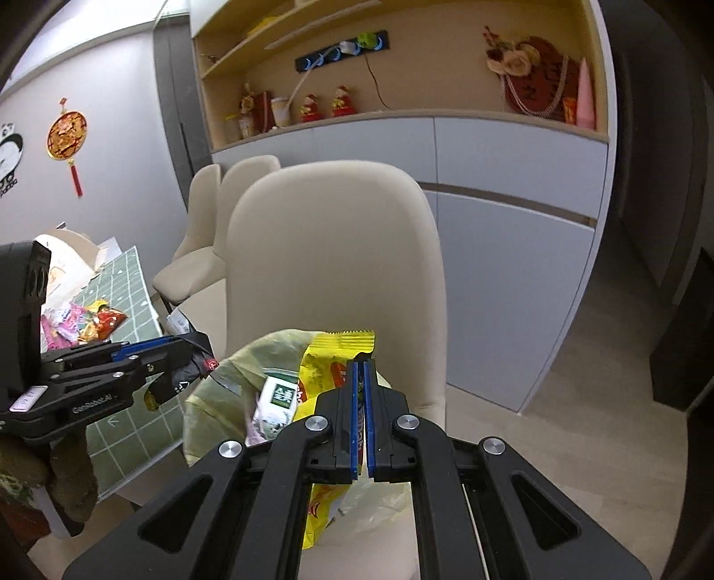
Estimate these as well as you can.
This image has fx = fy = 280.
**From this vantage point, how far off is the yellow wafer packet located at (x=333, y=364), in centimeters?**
Roughly 14.2 cm.

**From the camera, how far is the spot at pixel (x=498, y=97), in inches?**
The depth is 23.4 in.

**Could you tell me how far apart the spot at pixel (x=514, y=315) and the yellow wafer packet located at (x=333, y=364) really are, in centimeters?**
About 72.5 cm apart.

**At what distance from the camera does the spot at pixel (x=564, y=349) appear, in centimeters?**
107.4 cm or so.

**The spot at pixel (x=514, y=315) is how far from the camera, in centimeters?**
Looks like 70.0 cm.

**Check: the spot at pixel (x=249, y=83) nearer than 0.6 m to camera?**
No.

